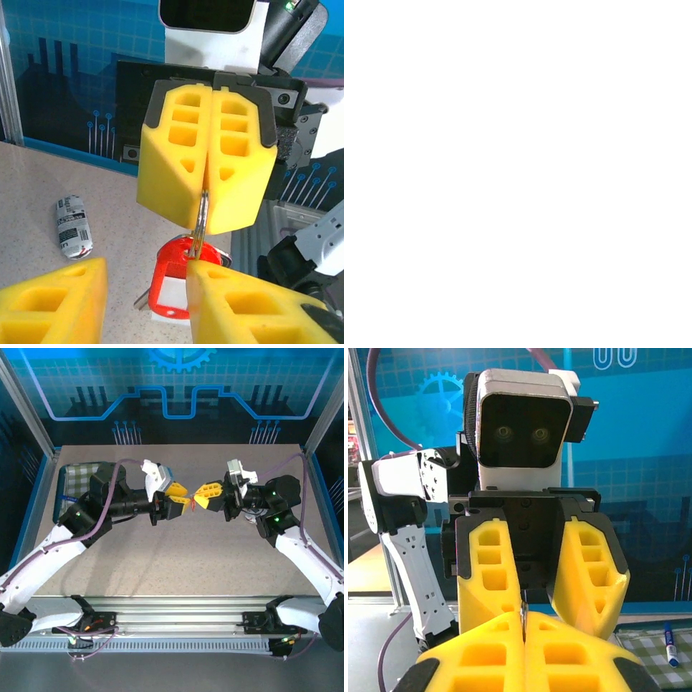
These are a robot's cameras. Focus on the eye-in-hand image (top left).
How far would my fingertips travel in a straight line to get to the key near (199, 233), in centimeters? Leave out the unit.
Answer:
2.4
